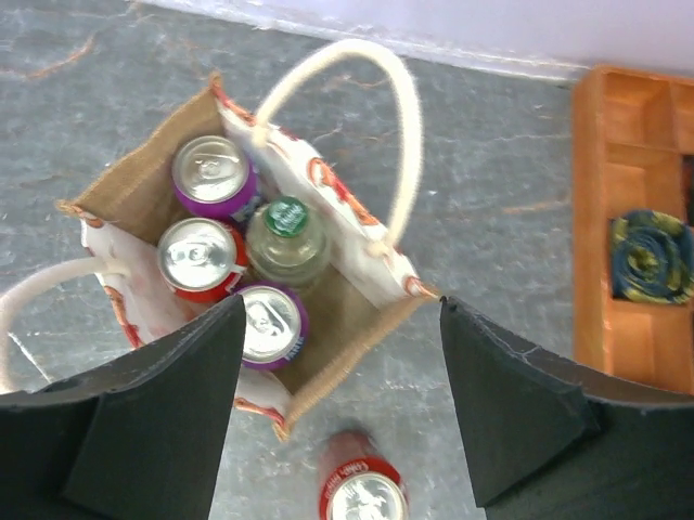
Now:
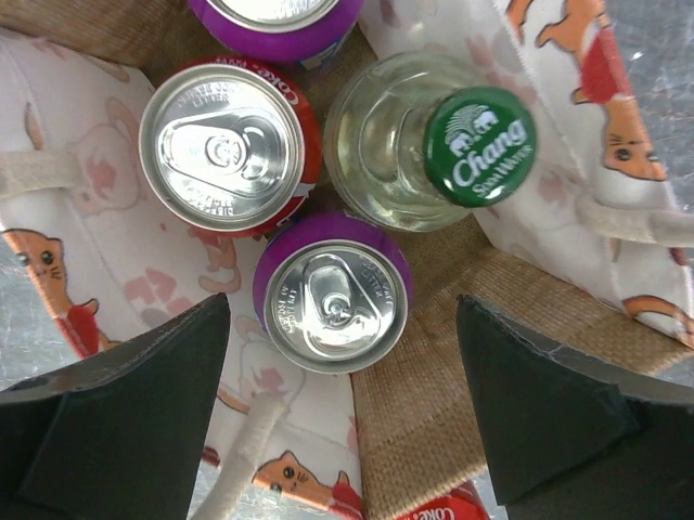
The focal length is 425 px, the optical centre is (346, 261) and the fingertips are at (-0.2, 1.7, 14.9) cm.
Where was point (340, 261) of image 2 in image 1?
[260, 300]
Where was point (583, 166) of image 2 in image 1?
[358, 228]
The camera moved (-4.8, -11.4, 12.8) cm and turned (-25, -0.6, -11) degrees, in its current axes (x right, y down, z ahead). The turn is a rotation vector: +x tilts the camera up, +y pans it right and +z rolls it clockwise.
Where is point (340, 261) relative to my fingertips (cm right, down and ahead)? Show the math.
Same point in image 1: (260, 300)
Lens distortion: small
Without the rotation = (260, 300) rotated by (25, 0.6, 11) degrees = (272, 91)
Parallax in y = 91 - 261 = -170 px
Pixels from centre = 91 - 261 = -170 px
Depth = (focal length × move down - pixels from centre × move ahead) / parallax = (425 × (-11.4) - (-170) × 12.8) / (-170) = (-4845 - (-2176)) / (-170) = -2669 / (-170) = 15.7 cm
Right of the camera = (x - centre x) × depth / focal length = (340 - 346) × 15.7 / 425 = -0.2 cm
Down from the camera = (y - centre y) × depth / focal length = (261 - 261) × 15.7 / 425 = 0.0 cm
Offset = (right, down, depth) - fingertips = (-0.2, 0.0, 15.7) - (-0.2, 1.7, 14.9) = (0.0, -1.7, 0.8) cm
Would closing now pinch that exact spot? no
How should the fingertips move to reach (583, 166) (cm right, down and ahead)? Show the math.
Same point in image 1: (358, 228)
Lens distortion: small
Without the rotation = (358, 228) rotated by (25, 0.6, 11) degrees = (391, 26)
Parallax in x = 391 - 583 = -192 px
Pixels from centre = 391 - 346 = 45 px
Depth = (focal length × move right - pixels from centre × move ahead) / parallax = (425 × (-4.8) - 45 × 12.8) / (-192) = (-2040 - 576) / (-192) = -2616 / (-192) = 13.6 cm
Right of the camera = (x - centre x) × depth / focal length = (583 - 346) × 13.6 / 425 = 7.6 cm
Down from the camera = (y - centre y) × depth / focal length = (166 - 261) × 13.6 / 425 = -3.0 cm
Offset = (right, down, depth) - fingertips = (7.6, -3.0, 13.6) - (-0.2, 1.7, 14.9) = (7.8, -4.7, -1.3) cm
Would closing now pinch that exact spot? no
